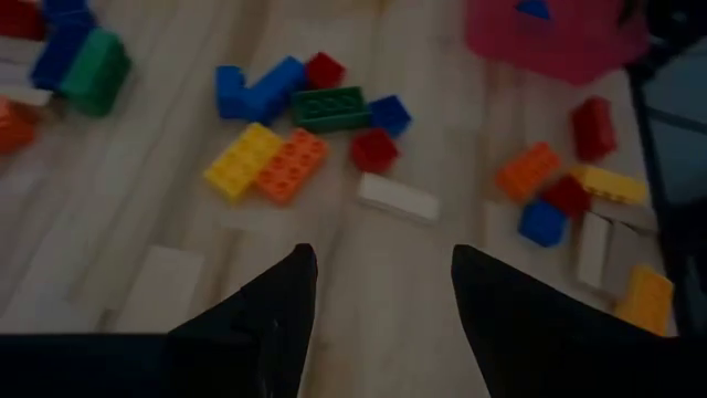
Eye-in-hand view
The small blue brick located at (391, 117) is how far from the camera?
[A] 21.9 cm
[B] 50.0 cm
[C] 33.1 cm
[D] 75.6 cm
[C]

Determine whether the red block located at (594, 136) or the orange block located at (298, 159) is closer to the gripper's fingertip.
[A] the red block
[B] the orange block
[B]

the move, not forward, that aims the claw at the small blue brick located at (391, 117)?
[A] 2.2 cm to the right; 1.6 cm up
[B] 2.2 cm to the left; 1.6 cm up
[A]

